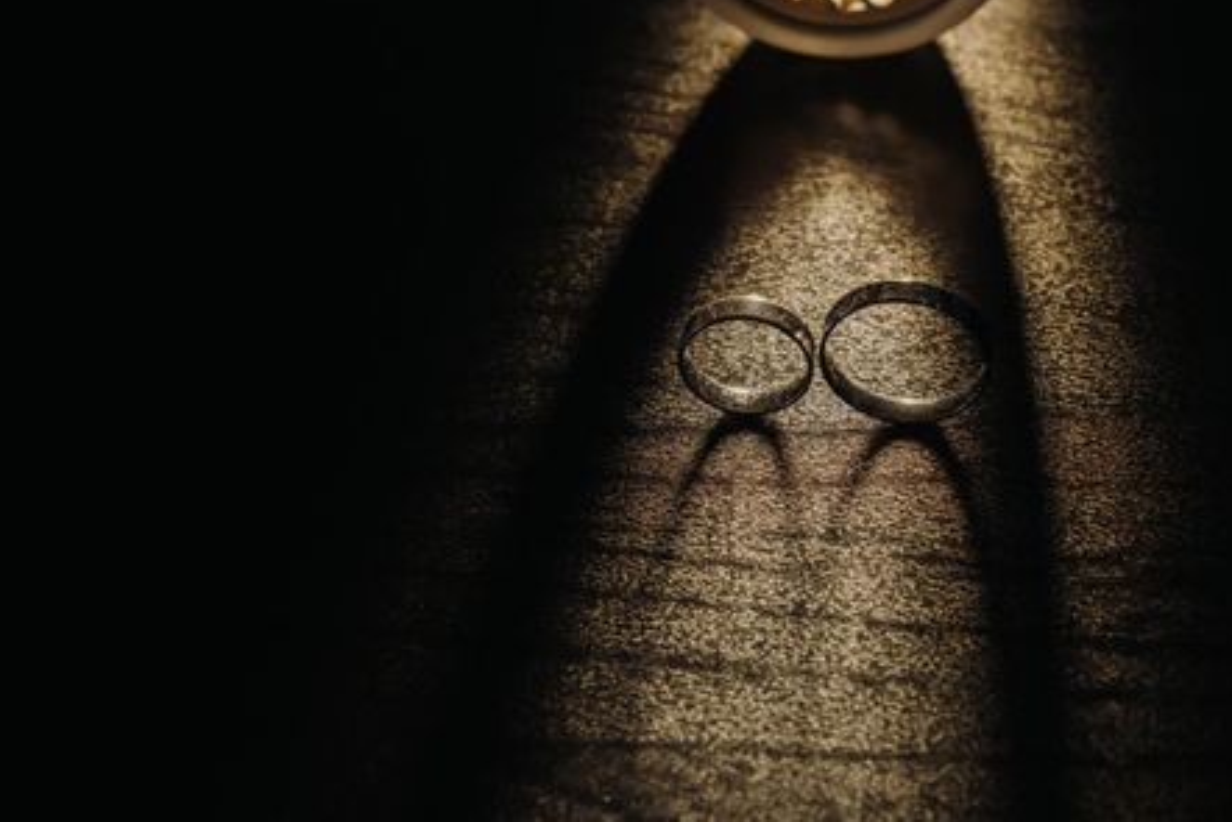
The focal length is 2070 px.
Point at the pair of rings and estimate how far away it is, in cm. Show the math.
Position in the image: (832, 358)
Opposite edges: (678, 358), (988, 352)
Apparent size = √((988 - 678)² + (358 - 352)²) = 310 px
Physical size ≈ 4.1 cm
Depth = focal length · physical size / apparent size = 2070 · 4.1 / 310 = 27.4 cm
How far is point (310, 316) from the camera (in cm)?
28.5
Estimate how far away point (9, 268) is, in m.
0.28
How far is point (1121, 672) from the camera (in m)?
0.25
